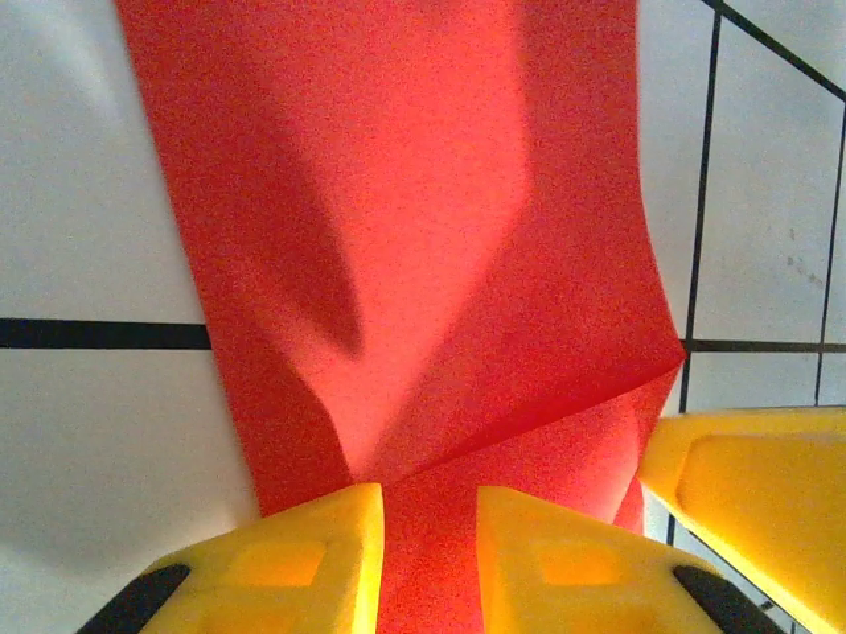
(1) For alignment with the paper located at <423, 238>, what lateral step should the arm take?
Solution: Left by 1 mm.
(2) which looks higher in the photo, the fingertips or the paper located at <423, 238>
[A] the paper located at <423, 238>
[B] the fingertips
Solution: [A] the paper located at <423, 238>
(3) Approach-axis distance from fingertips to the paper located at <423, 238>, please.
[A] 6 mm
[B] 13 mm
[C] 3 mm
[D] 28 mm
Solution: [D] 28 mm
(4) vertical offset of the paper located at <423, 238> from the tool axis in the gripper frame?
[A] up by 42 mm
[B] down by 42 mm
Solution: [A] up by 42 mm
